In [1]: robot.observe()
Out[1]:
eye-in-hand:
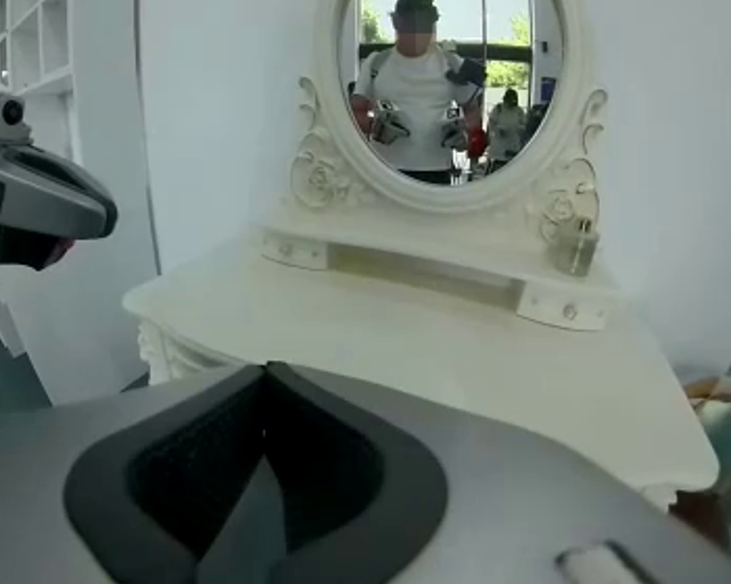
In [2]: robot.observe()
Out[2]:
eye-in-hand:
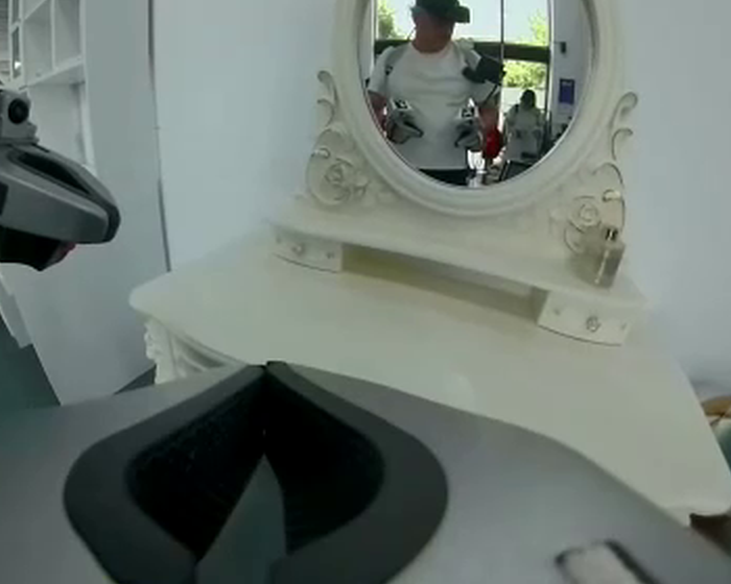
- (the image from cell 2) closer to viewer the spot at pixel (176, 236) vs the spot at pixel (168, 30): the spot at pixel (168, 30)
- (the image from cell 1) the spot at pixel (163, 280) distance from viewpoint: 592 millimeters
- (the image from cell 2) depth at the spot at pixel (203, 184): 898 millimeters
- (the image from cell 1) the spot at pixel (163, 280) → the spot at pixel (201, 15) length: 788 millimeters
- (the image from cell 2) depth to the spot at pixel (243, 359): 441 millimeters
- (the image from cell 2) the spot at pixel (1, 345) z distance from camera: 968 millimeters
